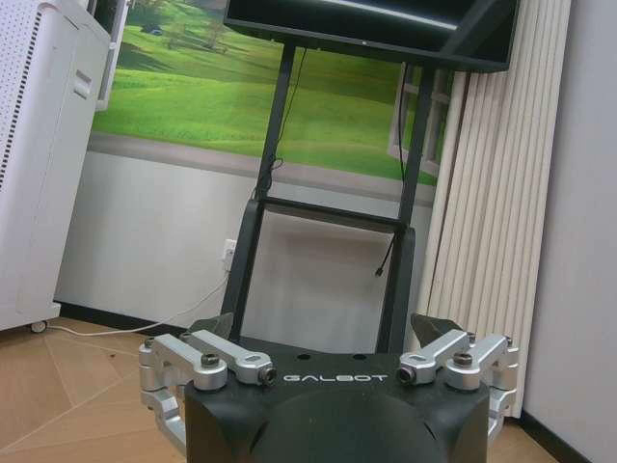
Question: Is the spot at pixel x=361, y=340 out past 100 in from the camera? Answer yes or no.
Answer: no

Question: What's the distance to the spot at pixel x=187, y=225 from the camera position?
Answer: about 1.488 m

